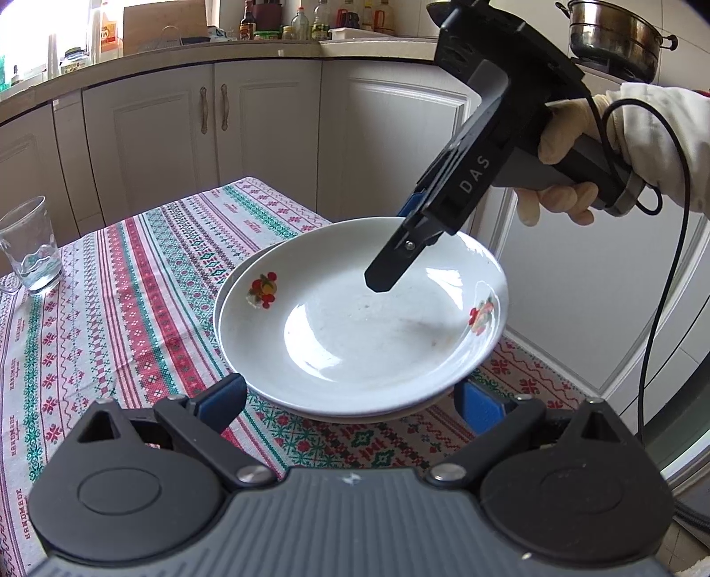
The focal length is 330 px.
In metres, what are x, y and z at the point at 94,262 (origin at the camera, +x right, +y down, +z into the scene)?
(-0.308, -0.044, 0.308)

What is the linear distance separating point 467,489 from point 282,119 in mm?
1112

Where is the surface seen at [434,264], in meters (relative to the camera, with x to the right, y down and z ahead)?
(0.055, -0.023, 0.215)

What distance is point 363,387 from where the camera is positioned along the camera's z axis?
0.158m

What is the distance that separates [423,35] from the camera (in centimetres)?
103.9

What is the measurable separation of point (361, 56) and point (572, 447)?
973 millimetres

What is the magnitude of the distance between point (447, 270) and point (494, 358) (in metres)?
0.087

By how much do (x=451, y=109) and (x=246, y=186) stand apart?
1.667 ft

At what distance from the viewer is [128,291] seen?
0.911 feet

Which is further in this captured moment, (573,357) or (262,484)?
(573,357)

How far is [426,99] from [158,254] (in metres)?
0.700

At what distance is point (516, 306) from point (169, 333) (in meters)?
0.763

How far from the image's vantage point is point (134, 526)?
0.039 m

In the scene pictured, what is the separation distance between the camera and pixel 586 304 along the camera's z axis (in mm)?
601

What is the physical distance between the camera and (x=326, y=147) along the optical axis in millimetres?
1065

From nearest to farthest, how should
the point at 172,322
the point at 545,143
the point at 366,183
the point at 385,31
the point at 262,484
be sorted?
the point at 262,484, the point at 545,143, the point at 172,322, the point at 366,183, the point at 385,31

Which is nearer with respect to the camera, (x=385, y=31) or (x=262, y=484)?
(x=262, y=484)

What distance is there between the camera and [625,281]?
0.510m

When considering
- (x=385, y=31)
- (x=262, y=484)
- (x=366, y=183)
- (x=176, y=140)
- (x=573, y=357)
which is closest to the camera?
(x=262, y=484)

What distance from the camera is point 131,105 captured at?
0.615 m

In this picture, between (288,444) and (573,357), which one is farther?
(573,357)

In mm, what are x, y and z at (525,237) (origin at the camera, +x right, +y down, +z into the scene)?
(395, -141, 668)

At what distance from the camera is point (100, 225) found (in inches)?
28.76
